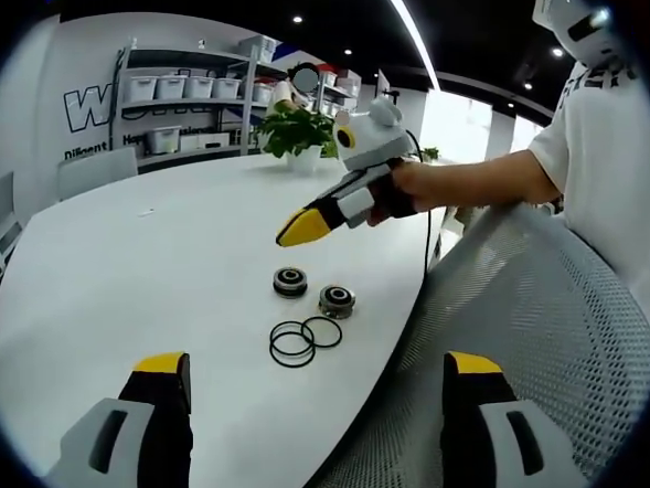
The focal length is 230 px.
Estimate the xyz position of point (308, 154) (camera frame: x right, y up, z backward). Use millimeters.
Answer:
(-68, 371, -915)

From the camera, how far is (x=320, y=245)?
0.404 metres

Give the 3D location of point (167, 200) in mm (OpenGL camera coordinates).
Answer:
(-438, 124, -535)

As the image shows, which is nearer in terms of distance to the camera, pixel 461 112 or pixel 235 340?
pixel 235 340

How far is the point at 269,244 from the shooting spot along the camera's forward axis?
1.264 feet

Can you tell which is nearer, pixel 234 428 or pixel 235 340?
pixel 234 428

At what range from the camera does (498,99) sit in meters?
3.592

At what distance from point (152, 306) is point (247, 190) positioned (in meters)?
0.494

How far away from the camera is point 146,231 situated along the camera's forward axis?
0.372m

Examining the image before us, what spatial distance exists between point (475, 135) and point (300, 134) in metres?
5.492

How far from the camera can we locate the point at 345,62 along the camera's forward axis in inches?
157.01

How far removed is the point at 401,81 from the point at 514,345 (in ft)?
21.056

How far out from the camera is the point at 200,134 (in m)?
2.109

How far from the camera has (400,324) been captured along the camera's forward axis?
10.09 inches

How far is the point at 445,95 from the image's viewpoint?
4.327 metres

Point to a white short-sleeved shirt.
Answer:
[578,147]

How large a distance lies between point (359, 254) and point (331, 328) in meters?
0.176

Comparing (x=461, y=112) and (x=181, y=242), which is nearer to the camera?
(x=181, y=242)
